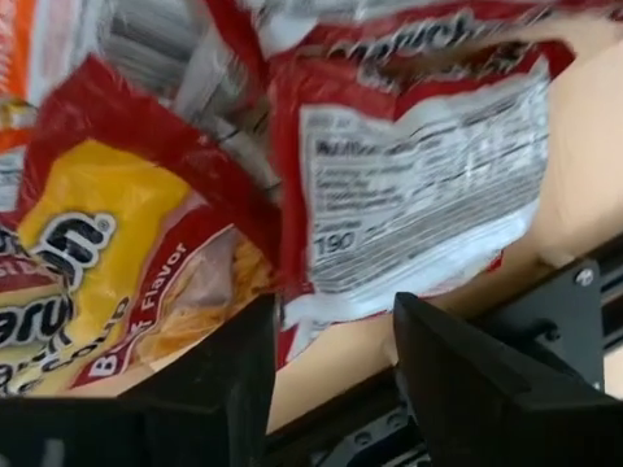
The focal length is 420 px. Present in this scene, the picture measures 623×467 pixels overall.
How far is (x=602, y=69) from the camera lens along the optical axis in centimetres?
19.5

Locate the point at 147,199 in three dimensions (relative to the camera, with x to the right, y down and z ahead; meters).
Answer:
(-0.047, -0.010, 0.119)

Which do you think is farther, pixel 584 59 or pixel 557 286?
pixel 557 286

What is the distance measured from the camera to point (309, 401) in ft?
0.77

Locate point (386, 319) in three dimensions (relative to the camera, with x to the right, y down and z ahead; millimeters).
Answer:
(39, 46, 224)

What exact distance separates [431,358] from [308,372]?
0.498ft

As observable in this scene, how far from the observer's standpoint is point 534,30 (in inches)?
6.85

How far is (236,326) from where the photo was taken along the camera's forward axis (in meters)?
0.08

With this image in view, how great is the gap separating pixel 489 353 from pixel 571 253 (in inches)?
8.12

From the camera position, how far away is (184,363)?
0.221ft

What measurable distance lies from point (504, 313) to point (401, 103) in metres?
0.14

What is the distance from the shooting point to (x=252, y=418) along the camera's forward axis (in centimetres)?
7.8

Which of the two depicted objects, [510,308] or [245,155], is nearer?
[245,155]

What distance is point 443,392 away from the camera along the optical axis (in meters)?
0.08

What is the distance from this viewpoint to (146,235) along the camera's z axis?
12.3cm

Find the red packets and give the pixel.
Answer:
[408, 169]

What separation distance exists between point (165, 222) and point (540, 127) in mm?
134

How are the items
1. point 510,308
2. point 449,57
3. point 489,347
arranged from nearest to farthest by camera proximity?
point 489,347
point 449,57
point 510,308
